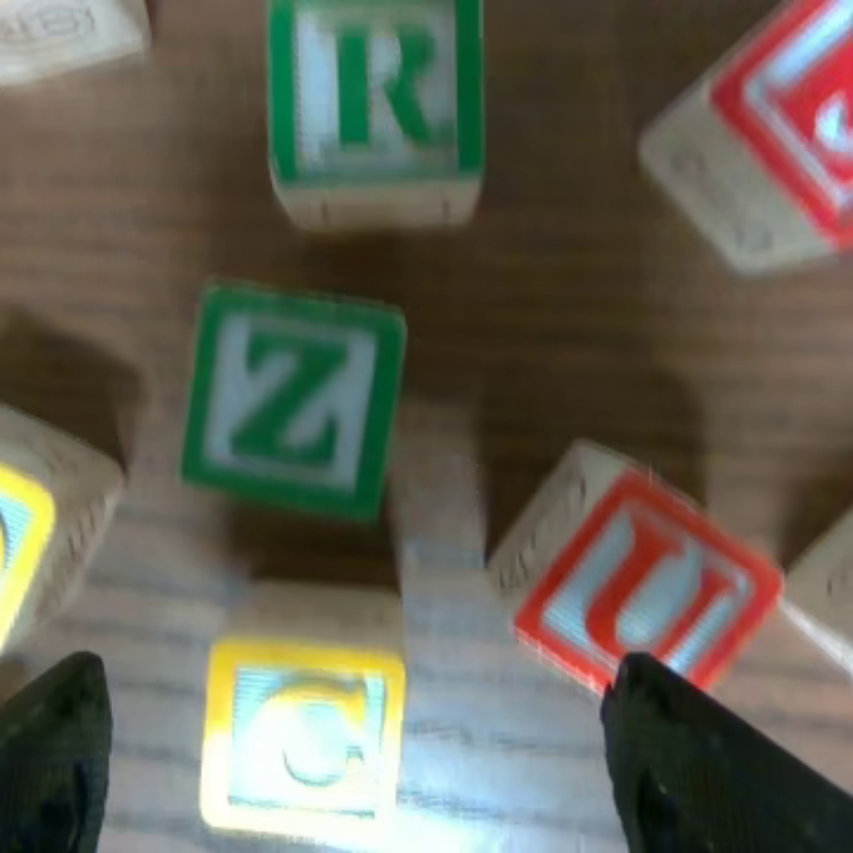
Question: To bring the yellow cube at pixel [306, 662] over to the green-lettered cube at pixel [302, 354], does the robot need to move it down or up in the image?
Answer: up

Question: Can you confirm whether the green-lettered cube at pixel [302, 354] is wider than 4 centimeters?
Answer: no

